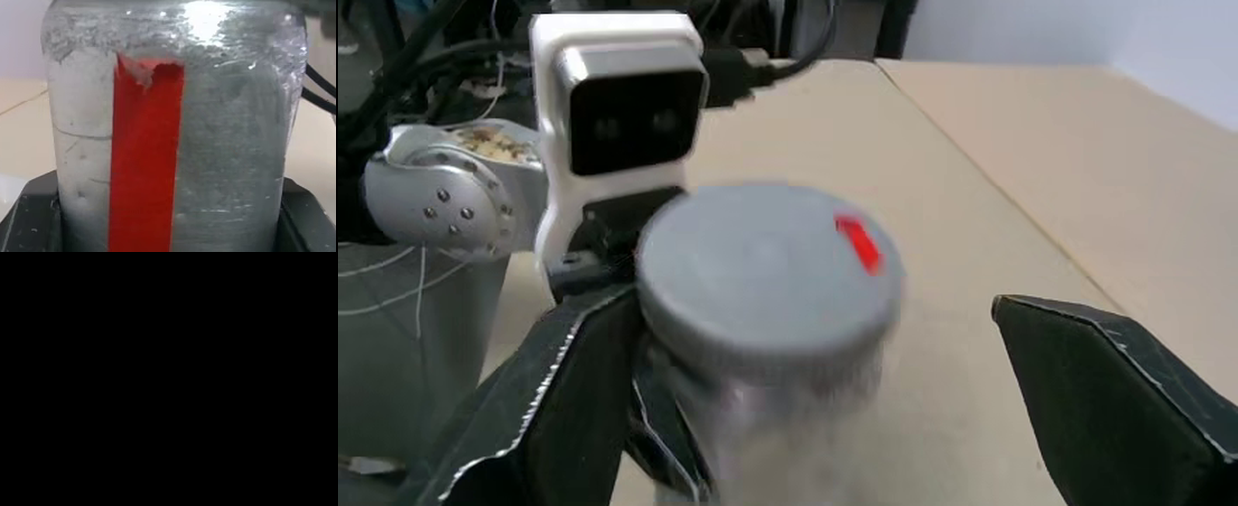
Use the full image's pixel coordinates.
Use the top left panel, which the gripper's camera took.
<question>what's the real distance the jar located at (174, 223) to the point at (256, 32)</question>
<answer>roughly 1.1 in</answer>
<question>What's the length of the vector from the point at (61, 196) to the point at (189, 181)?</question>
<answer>roughly 1.0 in</answer>
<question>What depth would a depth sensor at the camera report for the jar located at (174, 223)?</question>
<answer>roughly 2.5 in</answer>
